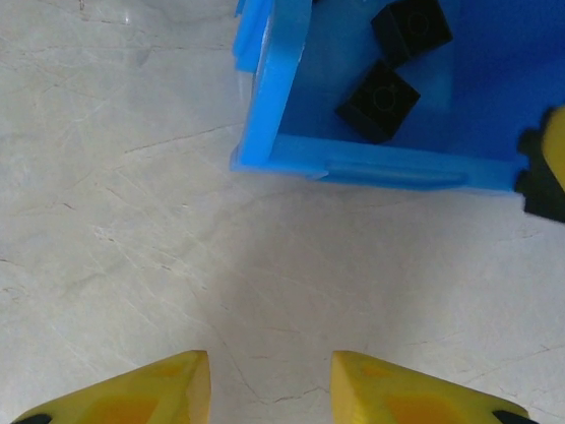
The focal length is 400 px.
In the depth comparison of the point at (340,296) and the point at (38,319), the closer one is the point at (38,319).
In the depth comparison of the point at (120,300) and the point at (551,375), the closer one is the point at (120,300).
In the depth comparison of the point at (139,134) and the point at (281,136), the closer one is the point at (281,136).
The camera is separated from the point at (416,77) by 9.8 in.
The segment joining the point at (120,300) and the point at (416,77) has a length of 8.5 in.
The point at (340,296) and the point at (139,134) sit about 5.8 in from each other.
Taking depth into account, the point at (38,319) and the point at (281,136) are 6.1 in apart.
